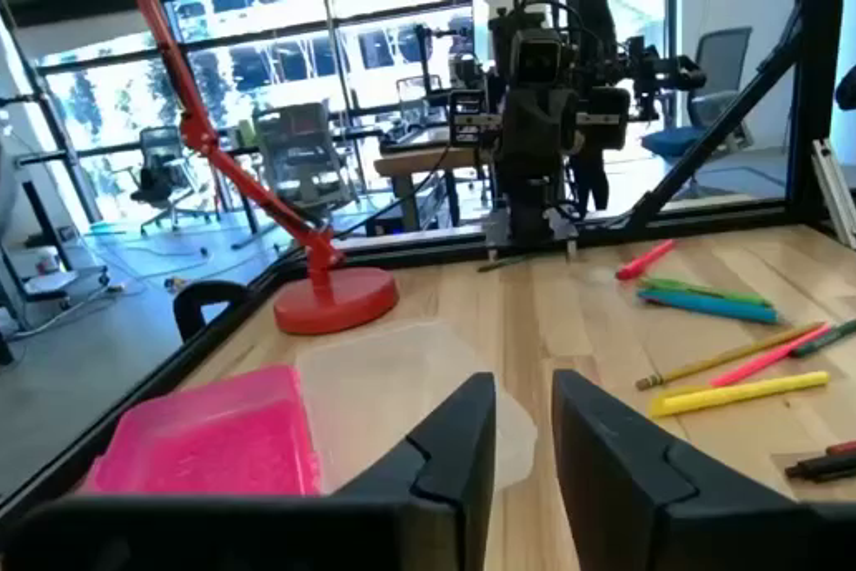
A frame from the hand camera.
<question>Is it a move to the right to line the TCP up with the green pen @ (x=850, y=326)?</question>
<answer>Yes.</answer>
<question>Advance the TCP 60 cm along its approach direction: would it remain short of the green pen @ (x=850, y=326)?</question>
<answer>No.</answer>
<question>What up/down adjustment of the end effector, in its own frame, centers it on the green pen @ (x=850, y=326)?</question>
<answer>10.9 cm down.</answer>
